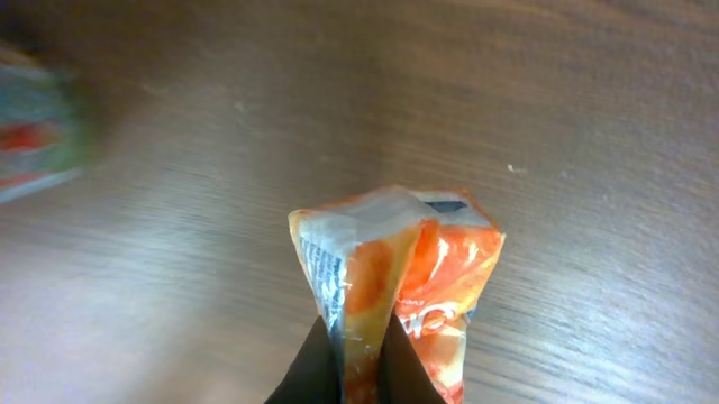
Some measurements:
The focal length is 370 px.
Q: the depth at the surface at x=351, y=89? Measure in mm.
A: 140 millimetres, roughly.
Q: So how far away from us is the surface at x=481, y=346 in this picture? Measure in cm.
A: The depth is 17 centimetres.
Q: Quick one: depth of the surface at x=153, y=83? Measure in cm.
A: It's about 15 centimetres away.
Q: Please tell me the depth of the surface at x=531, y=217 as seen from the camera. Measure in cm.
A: Estimated at 14 centimetres.
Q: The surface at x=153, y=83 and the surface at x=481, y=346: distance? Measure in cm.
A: Roughly 19 centimetres.
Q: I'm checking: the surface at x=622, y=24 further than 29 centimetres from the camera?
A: no
